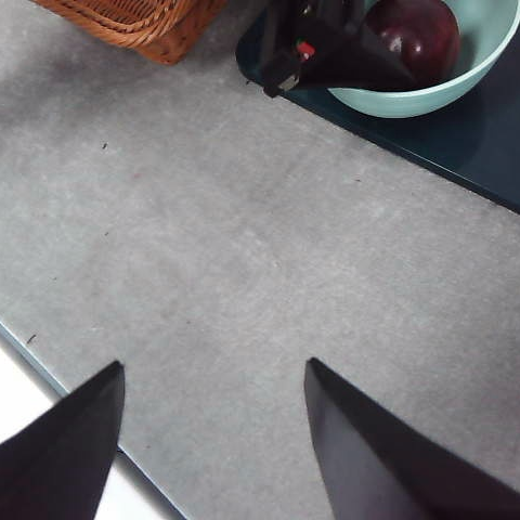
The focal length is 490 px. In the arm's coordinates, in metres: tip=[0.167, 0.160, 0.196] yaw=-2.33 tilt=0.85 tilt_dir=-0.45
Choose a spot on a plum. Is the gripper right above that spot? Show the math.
Plum: at (414, 34)
Going straight down, the gripper lands at: (313, 433)
Offset right in the image ≈ 0.080 m
Offset up in the image ≈ 0.202 m
Image right, in the arm's axes = (cos(yaw), sin(yaw)) = (cos(-2.33), sin(-2.33)) = (-0.688, -0.725)
Image up, in the arm's axes = (-sin(yaw), cos(yaw)) = (0.725, -0.688)
Move = offset right × image right + offset up × image up = 0.080 × (-0.688, -0.725) + 0.202 × (0.725, -0.688) = (0.091, -0.197) m
New position = tip + move = (0.167, 0.160) + (0.091, -0.197) = (0.258, -0.037) m
Length of the move = √(0.091² + (-0.197)²) = 0.217 m
Lined up (within 0.02 m)? 0.217 ≥ 0.02, so no
